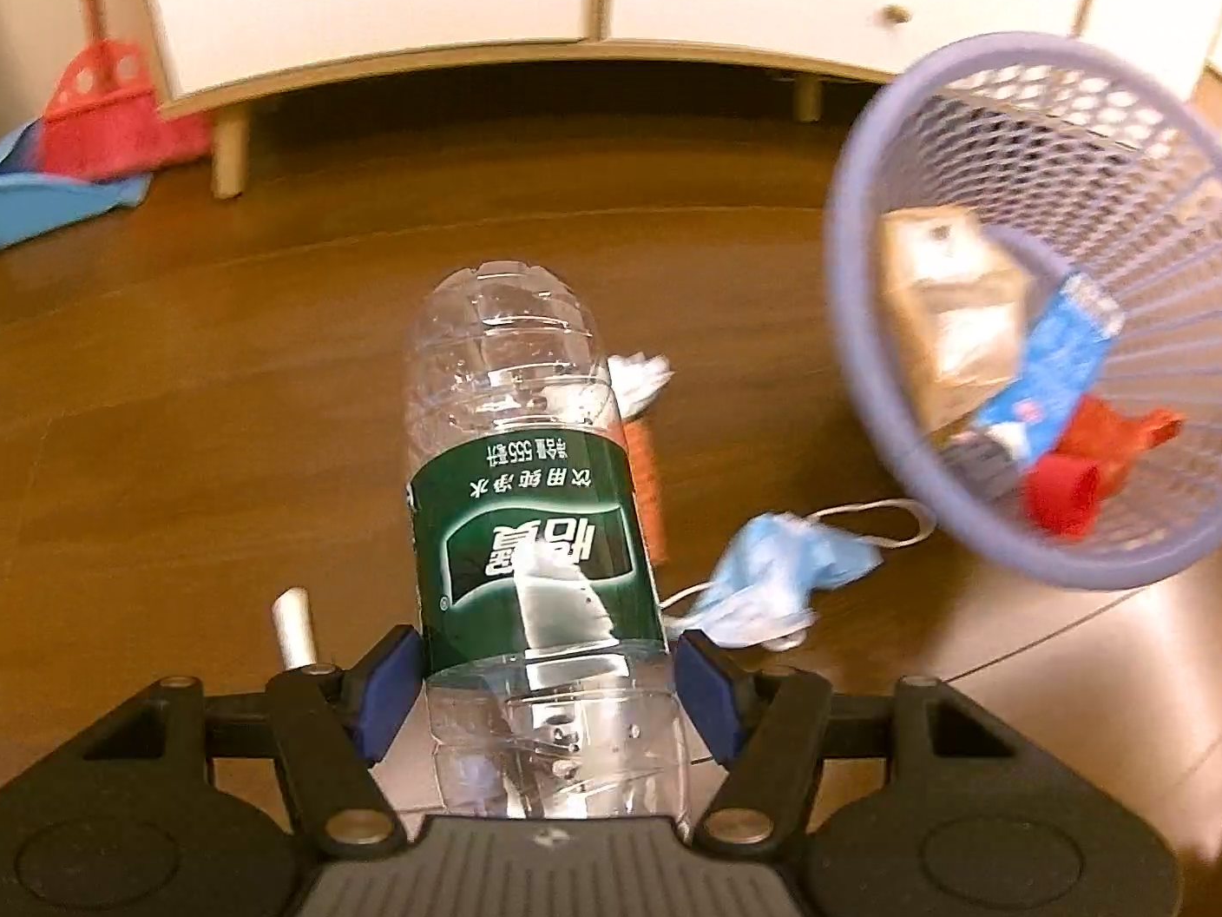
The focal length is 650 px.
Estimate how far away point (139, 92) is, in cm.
52.4
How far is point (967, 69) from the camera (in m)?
0.190
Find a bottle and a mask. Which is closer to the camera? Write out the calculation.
Bottle: pixel (555, 714), depth ≈ 12.4 cm
Mask: pixel (766, 577), depth ≈ 29.0 cm
Comparison: 12.4 < 29.0
Answer: bottle
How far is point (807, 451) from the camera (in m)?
0.371
